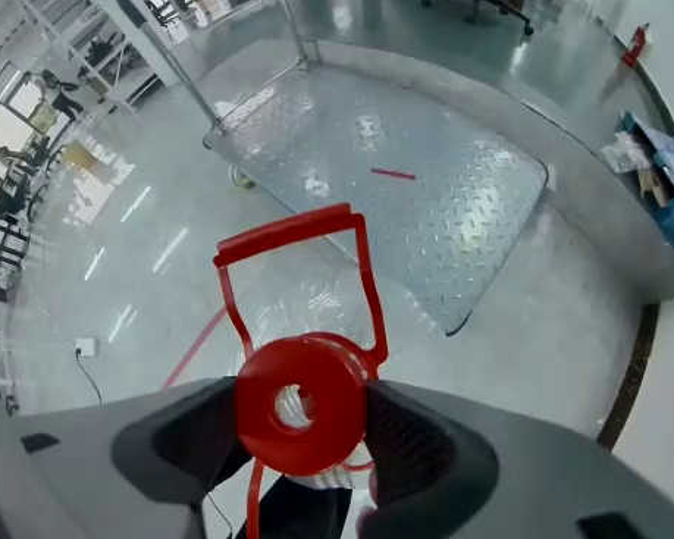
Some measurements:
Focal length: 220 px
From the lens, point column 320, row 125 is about 65.5 cm away.
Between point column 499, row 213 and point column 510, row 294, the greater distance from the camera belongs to point column 510, row 294.
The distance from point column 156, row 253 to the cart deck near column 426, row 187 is 112.0 cm.
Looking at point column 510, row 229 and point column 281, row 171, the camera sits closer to point column 510, row 229.
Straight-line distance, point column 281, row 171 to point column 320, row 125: 21.6 cm.
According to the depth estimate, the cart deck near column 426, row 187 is 55.4 cm from the camera.
